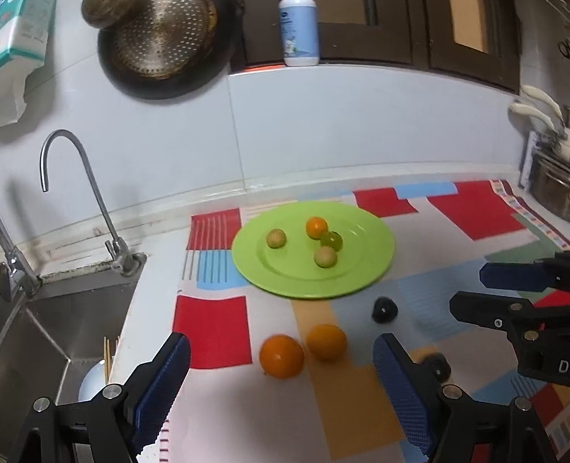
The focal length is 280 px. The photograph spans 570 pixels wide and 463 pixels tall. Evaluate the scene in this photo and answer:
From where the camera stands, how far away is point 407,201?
473 millimetres

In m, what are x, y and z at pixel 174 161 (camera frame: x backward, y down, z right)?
(-0.426, -0.121, -0.182)

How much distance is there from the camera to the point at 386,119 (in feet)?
1.454

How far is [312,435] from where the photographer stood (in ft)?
0.554

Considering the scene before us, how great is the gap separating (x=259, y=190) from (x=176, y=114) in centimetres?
19.1

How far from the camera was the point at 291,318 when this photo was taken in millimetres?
277

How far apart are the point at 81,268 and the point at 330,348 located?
0.466 metres

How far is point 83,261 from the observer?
0.427 metres

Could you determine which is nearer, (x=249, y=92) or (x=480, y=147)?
(x=249, y=92)

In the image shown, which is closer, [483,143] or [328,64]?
[328,64]

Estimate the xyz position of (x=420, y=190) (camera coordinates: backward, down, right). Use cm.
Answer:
(-49.1, -8.6, 26.3)

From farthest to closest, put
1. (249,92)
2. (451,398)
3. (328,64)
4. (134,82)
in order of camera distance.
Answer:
1. (328,64)
2. (249,92)
3. (134,82)
4. (451,398)

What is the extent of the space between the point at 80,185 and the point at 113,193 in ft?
0.240

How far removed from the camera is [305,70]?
1.256 feet

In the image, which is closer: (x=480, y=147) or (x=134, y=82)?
(x=134, y=82)

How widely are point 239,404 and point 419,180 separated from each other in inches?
19.54

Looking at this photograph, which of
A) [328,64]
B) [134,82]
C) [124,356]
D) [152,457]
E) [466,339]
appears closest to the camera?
[152,457]

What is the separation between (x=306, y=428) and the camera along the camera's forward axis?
0.573 ft

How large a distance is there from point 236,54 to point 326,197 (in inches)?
11.97

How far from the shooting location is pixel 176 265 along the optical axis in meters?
0.381

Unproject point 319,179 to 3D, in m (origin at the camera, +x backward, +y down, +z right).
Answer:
(-0.484, -0.092, 0.062)

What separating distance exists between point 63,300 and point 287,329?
42.0 cm

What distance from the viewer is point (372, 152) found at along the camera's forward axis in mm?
474
